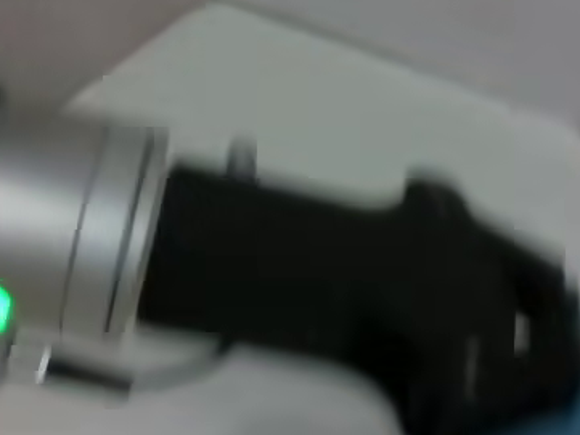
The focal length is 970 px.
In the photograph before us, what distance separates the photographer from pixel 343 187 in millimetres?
578

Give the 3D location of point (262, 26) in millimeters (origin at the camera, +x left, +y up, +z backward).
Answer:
(21, 144, -726)

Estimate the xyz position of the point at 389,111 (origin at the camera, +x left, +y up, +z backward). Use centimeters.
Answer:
(-6.4, 6.8, -61.6)

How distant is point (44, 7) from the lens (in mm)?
950

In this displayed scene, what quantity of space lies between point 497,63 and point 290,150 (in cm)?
13.9

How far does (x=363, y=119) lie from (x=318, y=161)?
4.5 centimetres

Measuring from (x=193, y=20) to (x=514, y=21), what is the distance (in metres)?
0.311

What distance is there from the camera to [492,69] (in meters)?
0.585

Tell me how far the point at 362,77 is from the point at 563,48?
0.528ft

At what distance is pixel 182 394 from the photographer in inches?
19.62

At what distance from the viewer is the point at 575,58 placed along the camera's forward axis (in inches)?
20.49

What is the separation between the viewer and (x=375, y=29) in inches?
25.36

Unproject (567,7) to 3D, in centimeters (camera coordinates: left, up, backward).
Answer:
(-14.4, 10.9, -49.5)

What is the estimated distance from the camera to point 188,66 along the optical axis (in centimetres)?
72.1

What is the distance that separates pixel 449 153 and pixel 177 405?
0.702 ft

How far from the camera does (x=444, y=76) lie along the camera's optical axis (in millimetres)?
623

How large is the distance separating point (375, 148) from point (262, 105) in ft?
0.326

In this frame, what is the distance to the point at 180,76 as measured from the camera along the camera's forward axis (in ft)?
2.346
